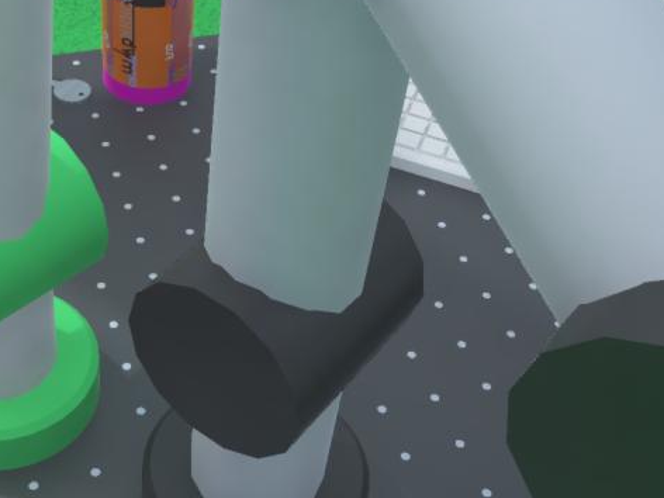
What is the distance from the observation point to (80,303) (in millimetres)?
687

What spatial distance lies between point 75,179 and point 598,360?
315 mm

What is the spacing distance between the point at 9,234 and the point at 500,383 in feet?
1.054

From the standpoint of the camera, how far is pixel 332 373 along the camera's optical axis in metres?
0.458

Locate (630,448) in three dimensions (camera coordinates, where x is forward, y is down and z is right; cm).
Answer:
(29.6, 5.1, 7.7)

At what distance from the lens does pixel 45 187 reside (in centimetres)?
51.3

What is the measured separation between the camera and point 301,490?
0.548 m

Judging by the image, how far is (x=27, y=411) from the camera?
1.907ft

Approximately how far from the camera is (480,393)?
67.8cm

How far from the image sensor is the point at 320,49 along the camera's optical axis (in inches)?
14.13

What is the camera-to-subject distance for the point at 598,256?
30.1cm

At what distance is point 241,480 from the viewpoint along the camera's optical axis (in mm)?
530

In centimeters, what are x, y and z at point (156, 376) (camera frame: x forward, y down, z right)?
(49.0, 5.6, -7.7)

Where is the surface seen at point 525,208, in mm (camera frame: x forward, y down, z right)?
(309, -11, 52)
